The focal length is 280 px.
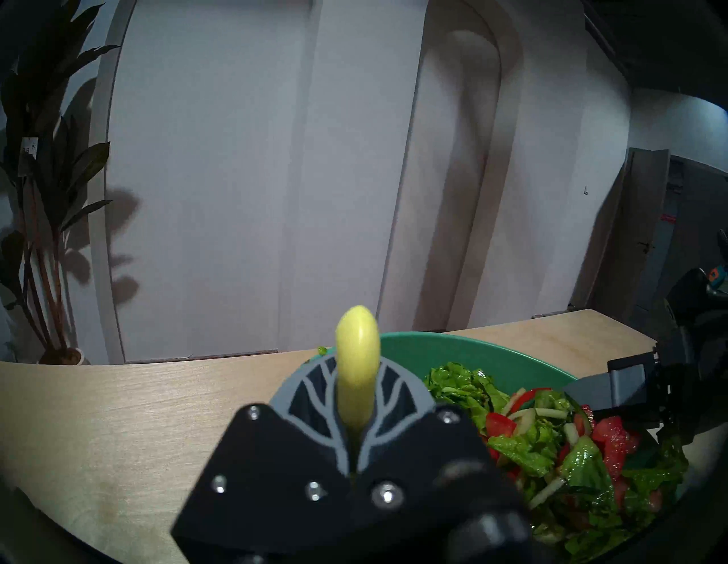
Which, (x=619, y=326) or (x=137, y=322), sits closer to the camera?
(x=619, y=326)

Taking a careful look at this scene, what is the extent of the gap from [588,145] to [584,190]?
460 millimetres

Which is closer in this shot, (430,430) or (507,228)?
(430,430)

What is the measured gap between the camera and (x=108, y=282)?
1.055 m

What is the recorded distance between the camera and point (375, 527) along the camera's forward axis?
0.046m

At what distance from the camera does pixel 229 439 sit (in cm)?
6.7

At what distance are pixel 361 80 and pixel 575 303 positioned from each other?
3639 millimetres

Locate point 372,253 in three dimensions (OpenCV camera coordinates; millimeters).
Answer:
(78, -134, 1421)

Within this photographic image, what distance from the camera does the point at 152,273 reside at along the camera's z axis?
1172 millimetres

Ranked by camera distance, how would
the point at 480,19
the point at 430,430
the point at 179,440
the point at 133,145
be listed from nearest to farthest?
the point at 430,430, the point at 179,440, the point at 133,145, the point at 480,19

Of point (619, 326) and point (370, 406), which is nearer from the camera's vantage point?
point (370, 406)

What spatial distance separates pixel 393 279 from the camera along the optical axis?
177.2 centimetres

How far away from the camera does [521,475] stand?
133mm

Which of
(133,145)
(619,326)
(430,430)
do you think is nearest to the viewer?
(430,430)

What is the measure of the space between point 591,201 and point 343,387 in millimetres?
3740

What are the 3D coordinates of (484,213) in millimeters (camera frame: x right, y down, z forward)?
(859, -447, 1813)

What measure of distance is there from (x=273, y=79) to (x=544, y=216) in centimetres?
201.8

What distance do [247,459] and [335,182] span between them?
4.104 ft

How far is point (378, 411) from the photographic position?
8.7cm

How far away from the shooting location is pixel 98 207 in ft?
2.691

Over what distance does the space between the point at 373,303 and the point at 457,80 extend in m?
1.421

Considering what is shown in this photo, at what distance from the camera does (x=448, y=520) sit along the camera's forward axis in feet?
0.151

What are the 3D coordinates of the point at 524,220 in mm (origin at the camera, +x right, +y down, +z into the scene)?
(1182, -419, 1858)
